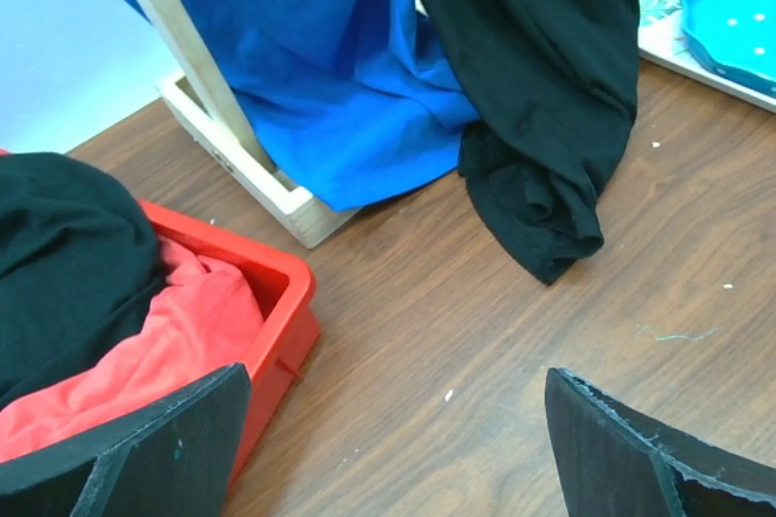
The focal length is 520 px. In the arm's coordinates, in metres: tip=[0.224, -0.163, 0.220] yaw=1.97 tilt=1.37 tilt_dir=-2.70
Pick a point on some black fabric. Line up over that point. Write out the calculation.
Black fabric: at (78, 277)
Going straight down, the gripper lands at: (465, 495)
Offset right in the picture: about -0.246 m
Offset up in the picture: about 0.130 m
Picture right, in the arm's axes = (cos(yaw), sin(yaw)) = (cos(1.97), sin(1.97)) = (-0.389, 0.921)
Picture up, in the arm's axes = (-sin(yaw), cos(yaw)) = (-0.921, -0.389)
Move = offset right * picture right + offset up * picture up = -0.246 * (-0.389, 0.921) + 0.130 * (-0.921, -0.389) = (-0.024, -0.277) m
Target = tip + move = (0.224, -0.163) + (-0.024, -0.277) = (0.200, -0.440) m
Length of the move = sqrt((-0.024)^2 + (-0.277)^2) = 0.278 m
Lined up to begin with (within 0.02 m)? 0.278 >= 0.02, so no
